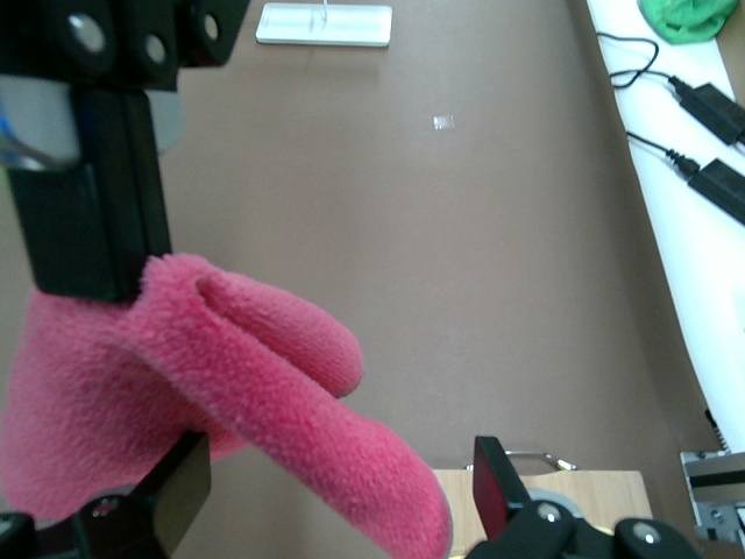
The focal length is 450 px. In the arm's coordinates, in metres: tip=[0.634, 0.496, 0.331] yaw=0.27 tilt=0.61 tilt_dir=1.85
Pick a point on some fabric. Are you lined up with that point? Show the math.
Fabric: at (221, 354)
Where the gripper would land if lowered vertically: (345, 445)
Offset right in the picture ≈ -0.026 m
Offset up in the picture ≈ 0.011 m
Picture right, in the arm's axes = (cos(yaw), sin(yaw)) = (cos(0.27), sin(0.27)) = (0.964, 0.267)
Picture up, in the arm's axes = (-sin(yaw), cos(yaw)) = (-0.267, 0.964)
Move = offset right × picture right + offset up × picture up = -0.026 × (0.964, 0.267) + 0.011 × (-0.267, 0.964) = (-0.028, 0.004) m
New position = tip + move = (0.634, 0.496) + (-0.028, 0.004) = (0.606, 0.500) m
Distance to move = √((-0.028)² + 0.004²) = 0.028 m
Lined up (within 0.02 m)? 0.028 ≥ 0.02, so no
